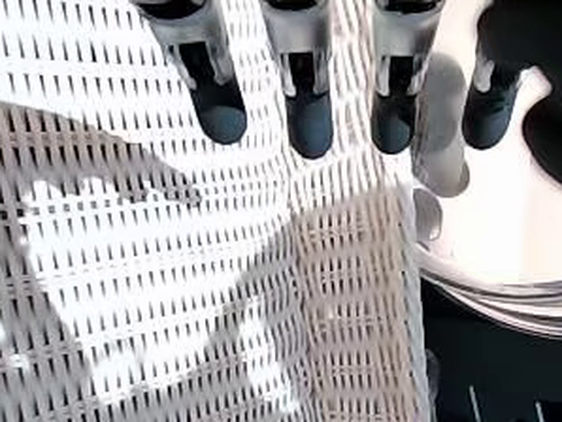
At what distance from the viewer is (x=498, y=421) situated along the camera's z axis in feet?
1.16

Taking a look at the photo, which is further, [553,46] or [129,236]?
[129,236]

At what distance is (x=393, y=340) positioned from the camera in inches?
11.60

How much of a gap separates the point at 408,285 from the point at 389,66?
156 mm

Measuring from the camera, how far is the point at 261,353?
0.29 meters

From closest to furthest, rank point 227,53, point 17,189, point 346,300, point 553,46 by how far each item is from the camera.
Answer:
point 553,46, point 227,53, point 17,189, point 346,300

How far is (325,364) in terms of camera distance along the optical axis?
0.32 metres

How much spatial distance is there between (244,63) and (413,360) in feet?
0.56

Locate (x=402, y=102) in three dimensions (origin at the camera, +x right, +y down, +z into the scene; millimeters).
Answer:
(34, -30, 169)

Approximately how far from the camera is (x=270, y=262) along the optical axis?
0.30 metres

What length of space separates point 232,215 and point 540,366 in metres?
0.20

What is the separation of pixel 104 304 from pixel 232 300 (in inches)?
2.59

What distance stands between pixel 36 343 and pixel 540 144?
20.6cm

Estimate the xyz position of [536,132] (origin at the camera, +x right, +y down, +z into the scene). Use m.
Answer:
(0.028, -0.009, 0.065)

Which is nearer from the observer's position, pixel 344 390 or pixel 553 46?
pixel 553 46

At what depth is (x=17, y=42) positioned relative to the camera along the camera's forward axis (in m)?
0.23

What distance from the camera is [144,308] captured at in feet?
0.84

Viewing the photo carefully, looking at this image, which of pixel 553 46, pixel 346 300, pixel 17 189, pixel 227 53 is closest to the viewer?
pixel 553 46

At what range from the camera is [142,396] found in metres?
0.25

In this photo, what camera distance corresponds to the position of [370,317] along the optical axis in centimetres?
30.1

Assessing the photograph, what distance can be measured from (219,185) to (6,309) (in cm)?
11.0

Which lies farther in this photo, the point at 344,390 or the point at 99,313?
the point at 344,390

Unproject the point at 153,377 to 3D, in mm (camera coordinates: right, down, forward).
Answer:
(-55, 73, 253)
